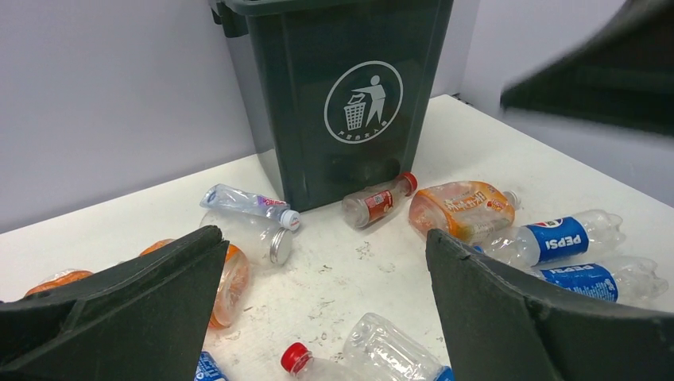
How far must the end effector move forward until its tips are level with the blue-labelled bottle seen at (x=541, y=242)? A rough figure will do. -> Around 17 cm
Left of the end effector or right of it, where's the blue-labelled bottle seen at (x=541, y=242)? -> Right
The bin seen at (x=335, y=59): nearer than 50 cm to the end effector's fingertips? True or false? -> True
